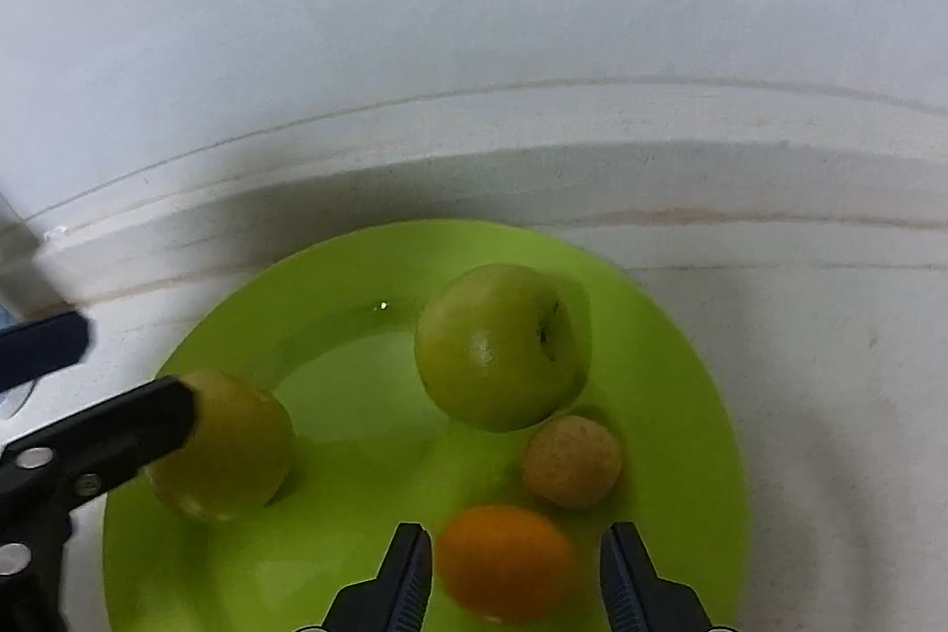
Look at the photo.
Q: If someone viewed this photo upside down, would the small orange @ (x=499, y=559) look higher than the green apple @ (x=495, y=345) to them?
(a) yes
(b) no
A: (a)
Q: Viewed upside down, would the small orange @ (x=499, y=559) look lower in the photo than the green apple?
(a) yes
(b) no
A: (b)
